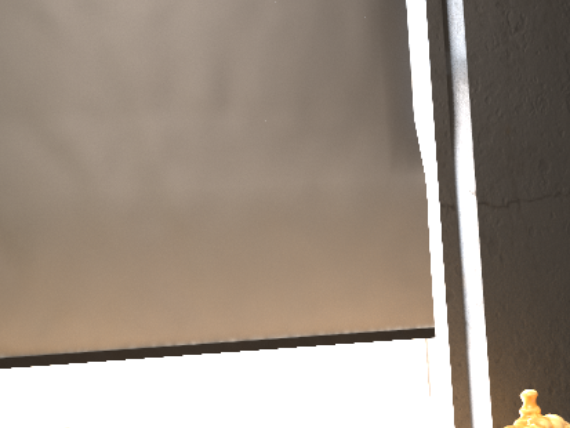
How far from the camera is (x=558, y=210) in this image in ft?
10.9

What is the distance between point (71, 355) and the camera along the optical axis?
333cm

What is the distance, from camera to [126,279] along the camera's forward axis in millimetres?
3364

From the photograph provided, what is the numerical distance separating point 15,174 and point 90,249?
0.92 ft

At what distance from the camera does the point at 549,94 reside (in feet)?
11.0

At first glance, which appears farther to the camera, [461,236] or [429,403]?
[429,403]

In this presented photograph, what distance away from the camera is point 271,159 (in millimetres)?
3441

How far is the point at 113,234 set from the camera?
3.37 meters

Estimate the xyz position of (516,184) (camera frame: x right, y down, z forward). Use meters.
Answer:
(0.63, -0.08, 3.30)

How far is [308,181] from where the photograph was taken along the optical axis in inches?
136

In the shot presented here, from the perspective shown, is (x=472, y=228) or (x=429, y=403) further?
(x=429, y=403)

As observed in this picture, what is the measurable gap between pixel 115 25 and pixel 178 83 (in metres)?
0.23

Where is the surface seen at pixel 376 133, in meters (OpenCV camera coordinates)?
(0.26, -0.23, 3.49)

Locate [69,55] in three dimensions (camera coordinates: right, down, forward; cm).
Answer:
(-58, -43, 340)

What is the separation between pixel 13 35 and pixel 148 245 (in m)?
0.67

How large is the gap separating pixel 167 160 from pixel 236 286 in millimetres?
395

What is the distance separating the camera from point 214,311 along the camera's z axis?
3390 mm

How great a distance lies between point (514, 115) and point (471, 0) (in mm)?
335

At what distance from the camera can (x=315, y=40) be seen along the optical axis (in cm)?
350

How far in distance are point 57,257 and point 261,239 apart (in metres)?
0.55

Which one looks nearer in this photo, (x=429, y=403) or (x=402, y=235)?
(x=402, y=235)
